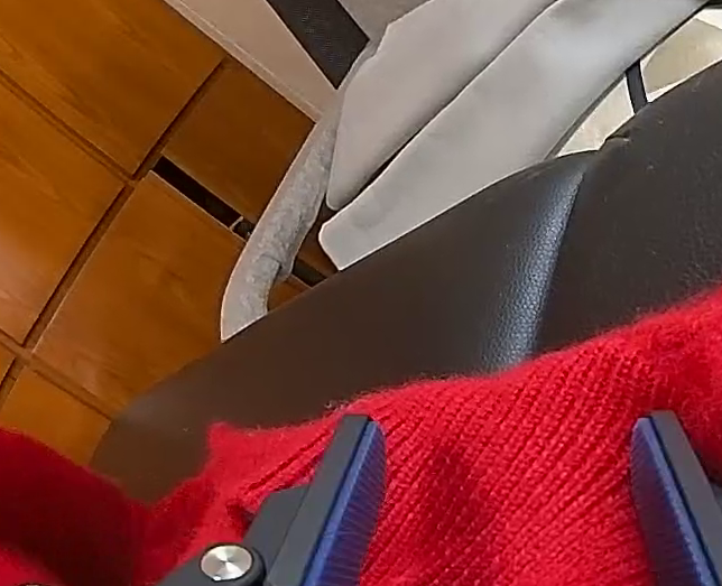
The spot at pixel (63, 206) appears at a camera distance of 44.9 in.
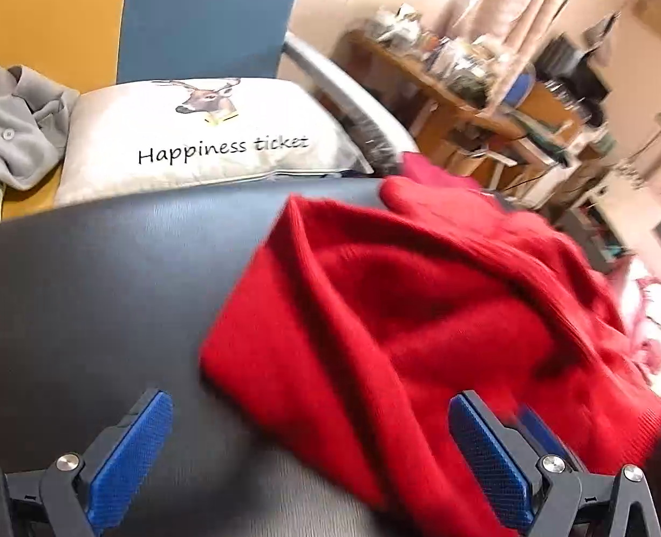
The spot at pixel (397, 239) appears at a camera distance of 8.9 in.
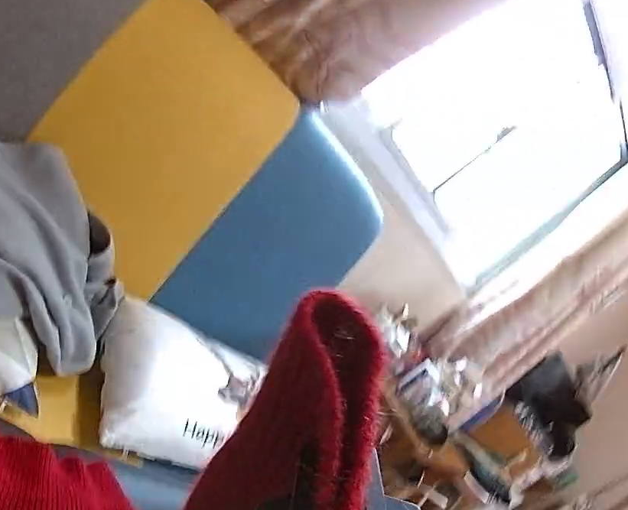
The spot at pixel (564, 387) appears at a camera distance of 90.7 in.
